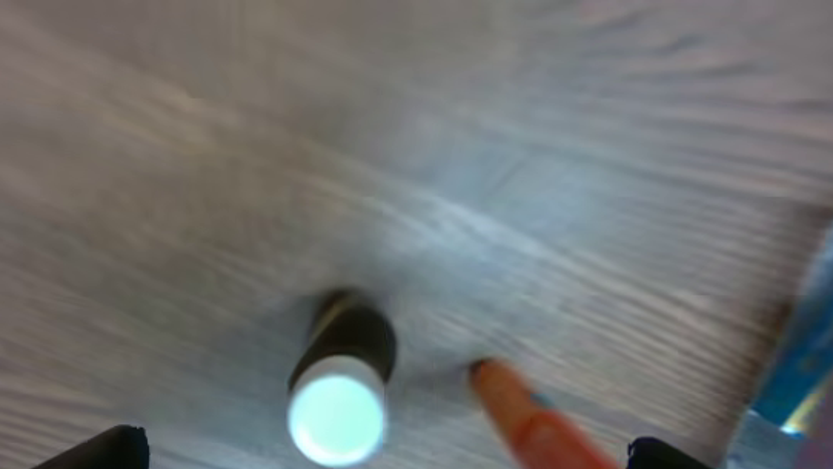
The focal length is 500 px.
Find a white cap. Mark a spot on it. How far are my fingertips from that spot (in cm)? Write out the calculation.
Where the fingertips would meet: at (380, 455), depth ≈ 9.5 cm
White cap: at (337, 409), depth ≈ 14.5 cm
Forward = object depth - fingertip depth = 14.5 - 9.5 = 5.0 cm
Right of the fingertips ≈ -1.3 cm
Down from the fingertips ≈ 0.4 cm
Straight-line distance = sqrt(forward^2 + right^2 + down^2) = sqrt(5.0^2 + (-1.3)^2 + 0.4^2) = 5.2 cm
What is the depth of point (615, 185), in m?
0.254
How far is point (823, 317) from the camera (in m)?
0.259
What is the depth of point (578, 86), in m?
0.248
